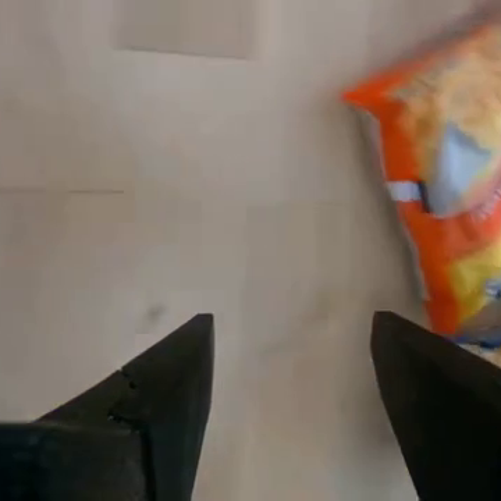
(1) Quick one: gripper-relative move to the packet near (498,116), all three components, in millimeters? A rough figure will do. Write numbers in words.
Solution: Right: eighty-one millimetres, then up: forty-five millimetres, then forward: seventy-five millimetres
